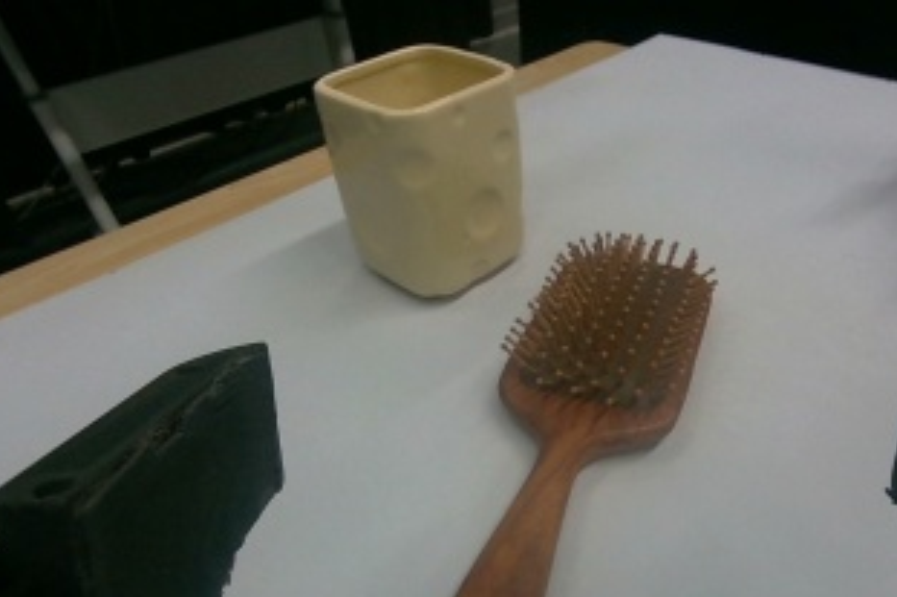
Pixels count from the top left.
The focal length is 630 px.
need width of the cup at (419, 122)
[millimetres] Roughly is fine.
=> 99 millimetres
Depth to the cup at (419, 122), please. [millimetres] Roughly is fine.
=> 286 millimetres
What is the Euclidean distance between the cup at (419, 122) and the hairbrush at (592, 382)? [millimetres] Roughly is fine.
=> 142 millimetres
